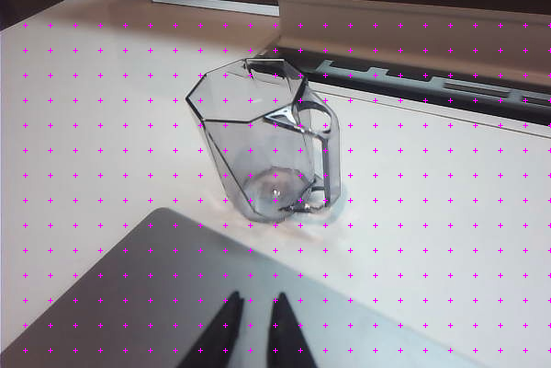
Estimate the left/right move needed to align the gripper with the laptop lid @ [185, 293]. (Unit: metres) left: 0.063 m
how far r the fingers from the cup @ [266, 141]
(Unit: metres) approximately 0.167 m
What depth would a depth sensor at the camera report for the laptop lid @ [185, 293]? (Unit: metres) approximately 0.256 m
